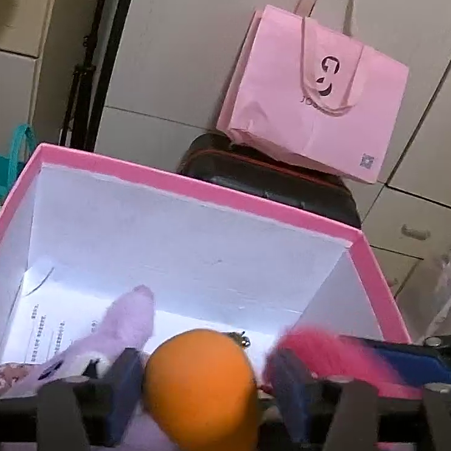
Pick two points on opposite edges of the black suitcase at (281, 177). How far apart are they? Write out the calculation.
Real size ≈ 35.2 cm
Edges: (188, 149), (354, 200)
Apparent size = √((354 - 188)² + (200 - 149)²) = 174 px
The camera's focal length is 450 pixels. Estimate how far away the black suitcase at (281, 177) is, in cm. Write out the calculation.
Distance = focal length · real size / apparent size = 450 · 35.2 / 174 = 91.0 cm
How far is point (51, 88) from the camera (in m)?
1.034
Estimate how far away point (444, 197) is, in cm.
109.8
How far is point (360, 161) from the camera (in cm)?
83.0
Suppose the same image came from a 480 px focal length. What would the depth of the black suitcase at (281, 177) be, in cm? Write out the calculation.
Distance = focal length · real size / apparent size = 480 · 35.2 / 174 = 97.1 cm
